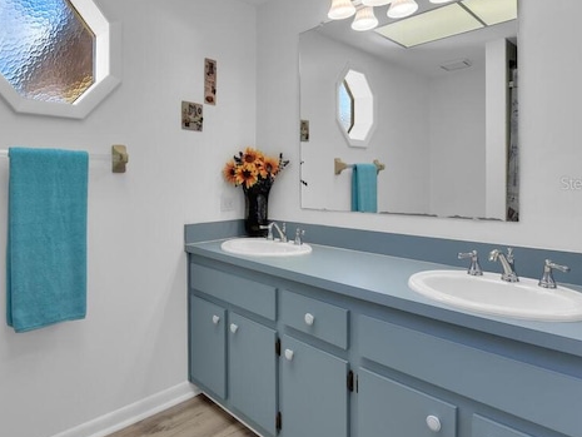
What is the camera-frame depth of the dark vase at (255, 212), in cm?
239.3
